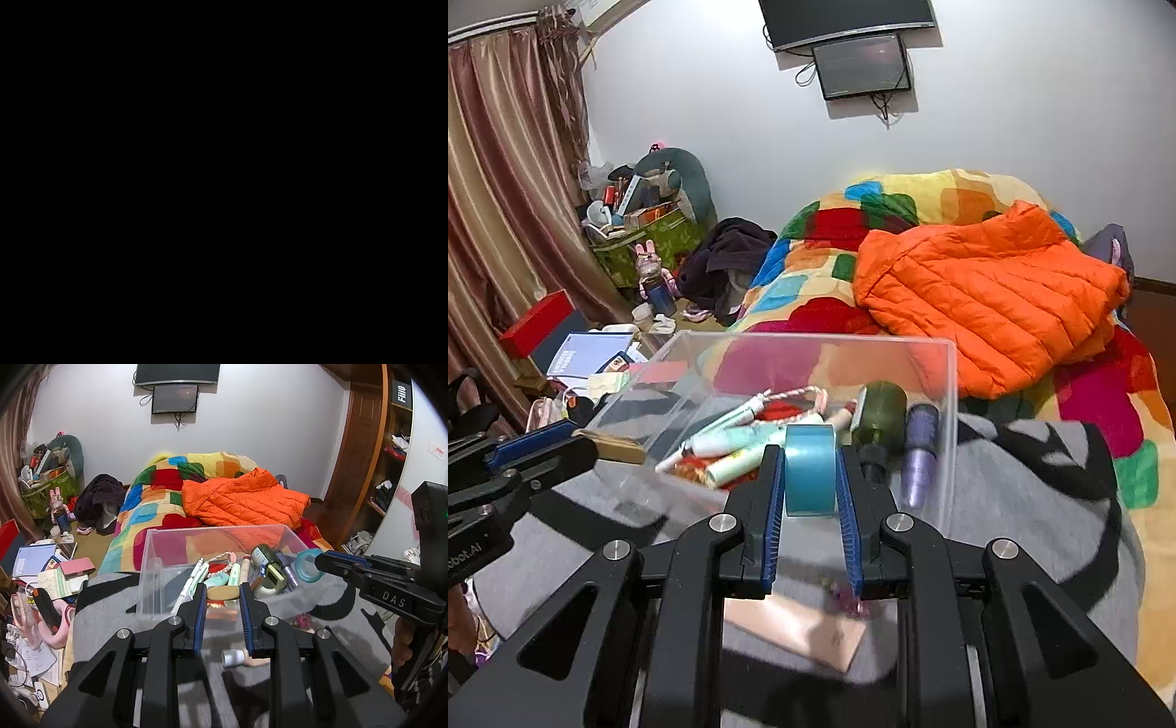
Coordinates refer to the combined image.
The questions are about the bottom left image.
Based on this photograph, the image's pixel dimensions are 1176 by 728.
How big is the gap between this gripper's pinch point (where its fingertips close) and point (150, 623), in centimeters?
7.8

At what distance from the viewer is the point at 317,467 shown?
6.323ft

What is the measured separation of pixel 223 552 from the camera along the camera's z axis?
1.038 feet

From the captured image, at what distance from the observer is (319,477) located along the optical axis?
2.049 meters

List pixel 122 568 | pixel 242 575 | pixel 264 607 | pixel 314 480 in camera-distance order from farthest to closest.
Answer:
1. pixel 314 480
2. pixel 122 568
3. pixel 242 575
4. pixel 264 607

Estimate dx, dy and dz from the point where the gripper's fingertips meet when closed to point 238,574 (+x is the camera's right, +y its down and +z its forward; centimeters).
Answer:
(2.2, 1.3, 14.1)

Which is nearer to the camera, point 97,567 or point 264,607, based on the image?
point 264,607

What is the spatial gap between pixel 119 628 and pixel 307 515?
7.394 ft

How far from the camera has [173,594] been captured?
0.834 ft

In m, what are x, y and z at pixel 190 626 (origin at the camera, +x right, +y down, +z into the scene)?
(-0.016, 0.040, 0.076)

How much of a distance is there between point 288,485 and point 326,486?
69.6cm

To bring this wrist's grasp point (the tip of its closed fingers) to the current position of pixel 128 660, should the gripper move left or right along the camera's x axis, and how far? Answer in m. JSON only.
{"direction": "left", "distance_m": 0.040}

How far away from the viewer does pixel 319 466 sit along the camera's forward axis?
6.303 ft

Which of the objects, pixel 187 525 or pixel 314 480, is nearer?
pixel 187 525

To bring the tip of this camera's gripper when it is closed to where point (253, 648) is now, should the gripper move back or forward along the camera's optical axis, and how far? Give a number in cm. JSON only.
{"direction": "back", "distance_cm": 6.5}

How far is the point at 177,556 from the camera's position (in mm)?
295

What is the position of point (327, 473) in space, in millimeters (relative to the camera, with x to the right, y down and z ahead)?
(1505, -1045, 2016)

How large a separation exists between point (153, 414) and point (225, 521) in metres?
1.367

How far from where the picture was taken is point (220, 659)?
0.178 meters

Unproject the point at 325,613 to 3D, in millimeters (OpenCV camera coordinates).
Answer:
(176, 118, 245)

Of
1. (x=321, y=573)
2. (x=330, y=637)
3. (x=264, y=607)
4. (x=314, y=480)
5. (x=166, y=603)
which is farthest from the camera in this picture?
(x=314, y=480)

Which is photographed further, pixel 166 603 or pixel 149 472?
pixel 149 472

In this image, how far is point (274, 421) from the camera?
1.432m

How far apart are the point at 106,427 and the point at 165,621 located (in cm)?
182.6

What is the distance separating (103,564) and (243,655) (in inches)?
18.36

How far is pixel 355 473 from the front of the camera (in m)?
1.521

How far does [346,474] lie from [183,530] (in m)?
2.350
